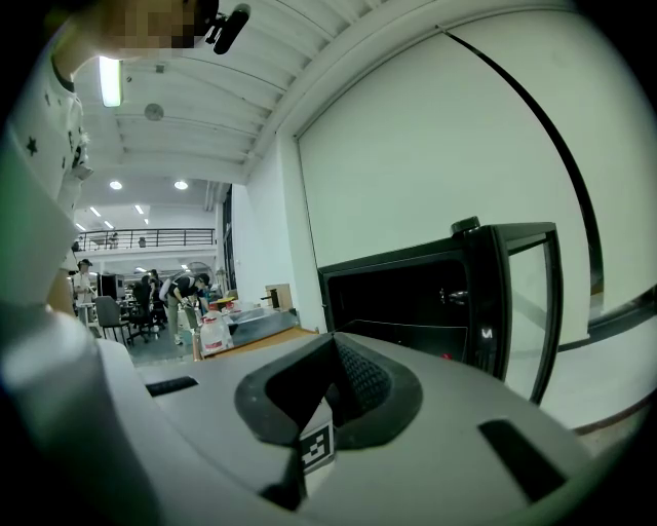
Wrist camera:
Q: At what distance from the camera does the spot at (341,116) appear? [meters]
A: ~1.044 m
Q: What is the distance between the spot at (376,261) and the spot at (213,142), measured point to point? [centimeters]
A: ~265.6 cm
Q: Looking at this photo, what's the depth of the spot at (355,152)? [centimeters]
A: ~98.3 cm
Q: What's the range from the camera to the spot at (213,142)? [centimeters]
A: ~152.8 cm
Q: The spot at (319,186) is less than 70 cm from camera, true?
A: no
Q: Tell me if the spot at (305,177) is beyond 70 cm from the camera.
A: yes
